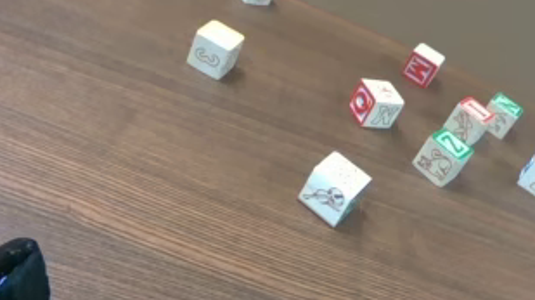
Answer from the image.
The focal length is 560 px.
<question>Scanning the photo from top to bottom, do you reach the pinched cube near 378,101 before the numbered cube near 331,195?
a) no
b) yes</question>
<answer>b</answer>
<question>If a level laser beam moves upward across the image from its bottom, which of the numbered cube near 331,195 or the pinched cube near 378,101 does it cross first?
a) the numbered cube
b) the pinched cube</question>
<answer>a</answer>
